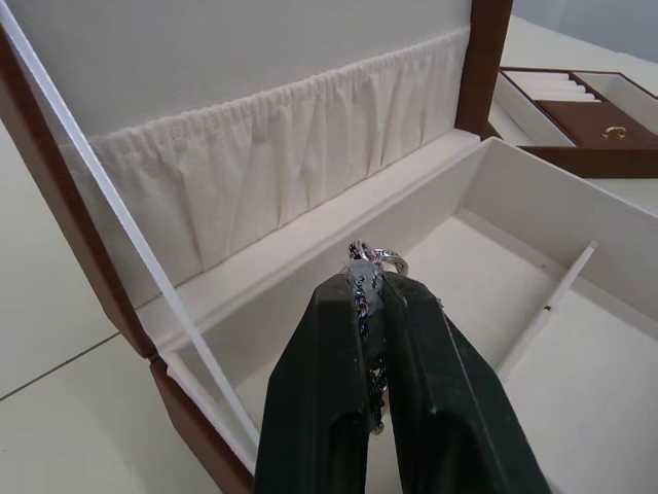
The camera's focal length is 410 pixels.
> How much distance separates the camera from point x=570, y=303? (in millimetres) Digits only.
220
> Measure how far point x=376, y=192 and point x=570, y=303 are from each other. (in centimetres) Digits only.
12
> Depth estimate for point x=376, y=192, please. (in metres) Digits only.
0.20
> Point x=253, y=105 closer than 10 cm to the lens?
no
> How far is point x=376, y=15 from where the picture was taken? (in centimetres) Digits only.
17
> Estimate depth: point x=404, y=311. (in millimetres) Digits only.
77
